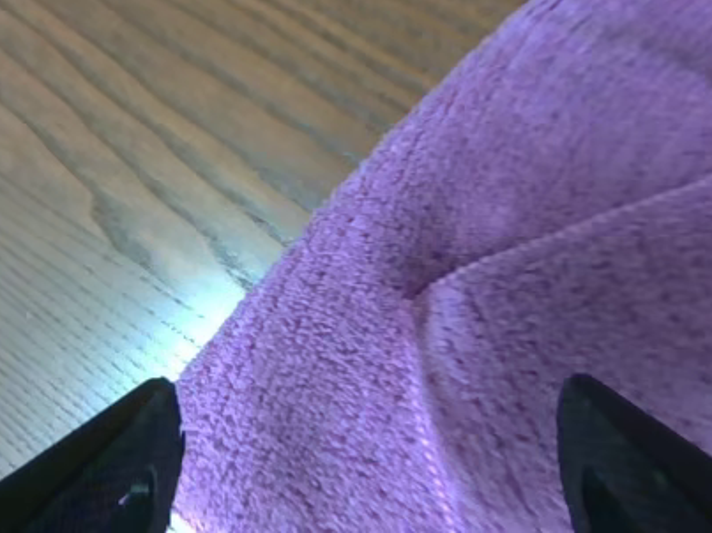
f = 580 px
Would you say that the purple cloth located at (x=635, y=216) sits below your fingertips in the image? No.
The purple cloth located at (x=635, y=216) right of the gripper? Yes.
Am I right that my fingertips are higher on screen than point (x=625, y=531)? Yes.
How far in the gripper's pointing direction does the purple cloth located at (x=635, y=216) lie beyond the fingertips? Still 4.7 cm.
